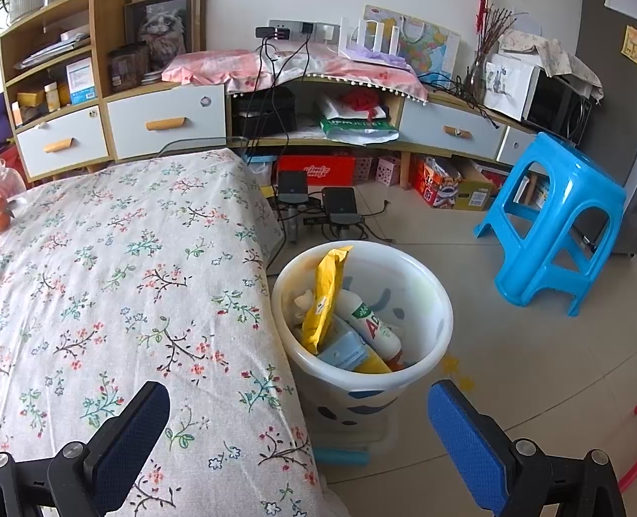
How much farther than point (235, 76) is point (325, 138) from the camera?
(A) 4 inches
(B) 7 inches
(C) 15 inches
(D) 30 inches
(B) 7 inches
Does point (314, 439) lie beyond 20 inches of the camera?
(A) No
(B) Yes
(A) No
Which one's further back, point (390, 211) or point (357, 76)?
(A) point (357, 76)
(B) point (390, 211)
(B) point (390, 211)
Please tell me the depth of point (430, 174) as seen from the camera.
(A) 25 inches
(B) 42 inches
(B) 42 inches
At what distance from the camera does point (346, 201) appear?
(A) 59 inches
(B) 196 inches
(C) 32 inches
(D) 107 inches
(C) 32 inches
